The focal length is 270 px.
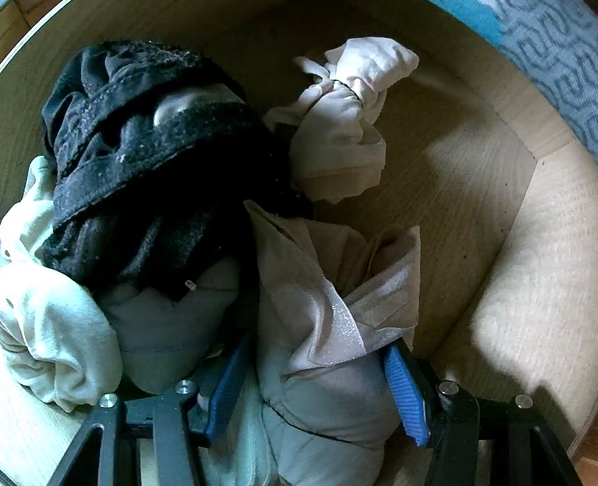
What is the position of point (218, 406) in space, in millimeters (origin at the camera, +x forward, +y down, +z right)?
(67, 46, -24)

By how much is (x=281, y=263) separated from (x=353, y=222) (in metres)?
0.049

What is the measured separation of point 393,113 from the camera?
138 millimetres

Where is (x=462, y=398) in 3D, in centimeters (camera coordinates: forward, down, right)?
(6.1, 4.4, 4.8)

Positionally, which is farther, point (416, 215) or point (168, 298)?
point (416, 215)

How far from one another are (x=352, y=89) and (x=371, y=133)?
2.3 cm

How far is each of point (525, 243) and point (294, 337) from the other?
146 mm

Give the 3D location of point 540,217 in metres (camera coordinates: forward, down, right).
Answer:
(0.130, -0.021, 0.157)

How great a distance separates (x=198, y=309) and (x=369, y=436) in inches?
3.12

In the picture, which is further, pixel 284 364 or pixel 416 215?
pixel 416 215

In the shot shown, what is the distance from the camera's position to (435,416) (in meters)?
0.058

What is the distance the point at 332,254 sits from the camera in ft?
0.335

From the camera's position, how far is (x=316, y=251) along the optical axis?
0.306ft

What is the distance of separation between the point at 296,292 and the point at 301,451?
2.40 inches

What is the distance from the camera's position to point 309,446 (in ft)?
0.269

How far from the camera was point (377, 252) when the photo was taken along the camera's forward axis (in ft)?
0.346

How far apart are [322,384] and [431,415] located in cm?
4.0

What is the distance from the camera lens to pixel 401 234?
106 mm

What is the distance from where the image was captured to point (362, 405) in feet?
0.279

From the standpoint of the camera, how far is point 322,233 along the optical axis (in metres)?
0.102
